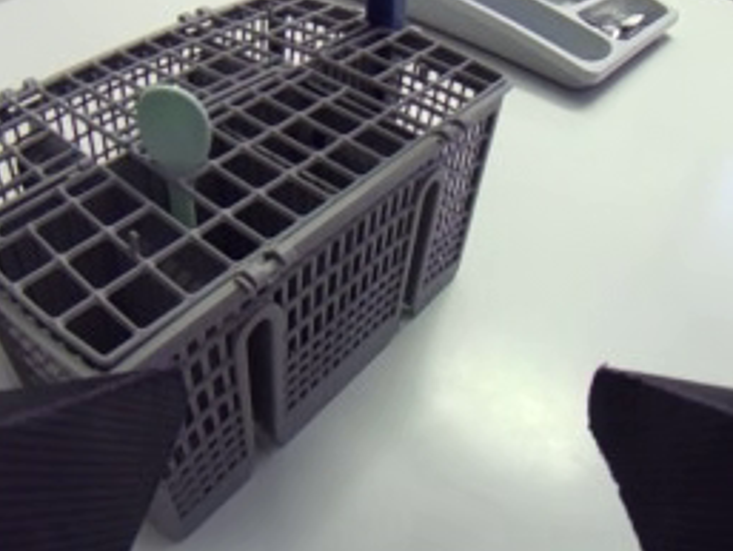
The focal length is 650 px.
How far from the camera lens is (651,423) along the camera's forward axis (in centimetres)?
8.6

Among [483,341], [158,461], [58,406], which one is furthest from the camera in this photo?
[483,341]

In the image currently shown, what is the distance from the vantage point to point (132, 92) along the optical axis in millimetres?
239

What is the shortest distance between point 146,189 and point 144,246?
0.03 meters

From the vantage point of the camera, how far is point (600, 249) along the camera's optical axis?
0.38m

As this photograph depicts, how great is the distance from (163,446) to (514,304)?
0.27 meters

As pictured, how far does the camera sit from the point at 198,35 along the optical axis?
28.5 centimetres

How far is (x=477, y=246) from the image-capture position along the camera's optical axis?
1.223ft

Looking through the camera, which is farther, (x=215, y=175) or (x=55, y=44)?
(x=55, y=44)

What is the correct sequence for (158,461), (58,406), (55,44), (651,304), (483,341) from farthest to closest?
(55,44)
(651,304)
(483,341)
(158,461)
(58,406)

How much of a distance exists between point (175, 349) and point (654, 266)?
0.31 metres

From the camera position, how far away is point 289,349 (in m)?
0.23

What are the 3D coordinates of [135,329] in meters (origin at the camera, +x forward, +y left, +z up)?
(0.157, 0.059, -0.014)

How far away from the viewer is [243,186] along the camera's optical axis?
20.3cm

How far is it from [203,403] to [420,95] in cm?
14.7

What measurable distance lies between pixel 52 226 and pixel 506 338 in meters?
0.23

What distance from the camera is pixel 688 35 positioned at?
2.227ft

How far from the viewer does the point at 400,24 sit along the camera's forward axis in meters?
0.29

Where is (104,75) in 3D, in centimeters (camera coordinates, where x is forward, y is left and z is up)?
(25.3, 11.4, 8.4)

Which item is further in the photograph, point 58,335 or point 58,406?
point 58,335

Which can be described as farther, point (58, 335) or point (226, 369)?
point (226, 369)

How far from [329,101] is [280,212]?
2.63 inches

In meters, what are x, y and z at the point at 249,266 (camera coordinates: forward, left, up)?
(0.177, 0.032, 0.002)
